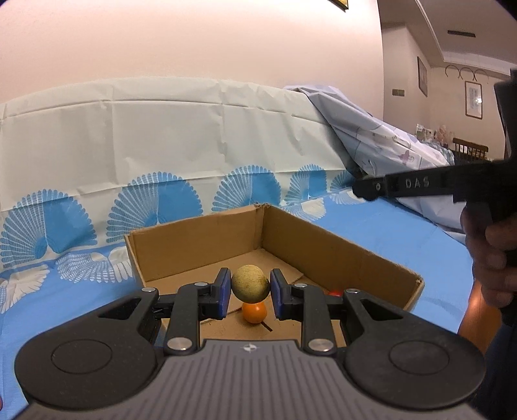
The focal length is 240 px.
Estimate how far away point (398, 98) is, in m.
2.362
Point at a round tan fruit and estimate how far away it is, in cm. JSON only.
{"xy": [249, 283], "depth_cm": 13.8}
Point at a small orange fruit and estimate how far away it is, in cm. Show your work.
Location: (255, 313)
Endpoints: (241, 314), (267, 312)
Size in pixels = √((267 − 241)² + (314 − 312)²) = 26 px
Real size ≈ 3.7 cm
Depth = focal length × real size / size in pixels = 240 × 3.7 / 26 = 34.2 cm
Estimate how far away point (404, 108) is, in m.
2.386
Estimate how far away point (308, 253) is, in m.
0.421
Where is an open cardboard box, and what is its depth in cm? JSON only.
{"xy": [323, 238], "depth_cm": 38.9}
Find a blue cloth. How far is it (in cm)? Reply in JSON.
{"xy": [404, 232], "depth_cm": 66.7}
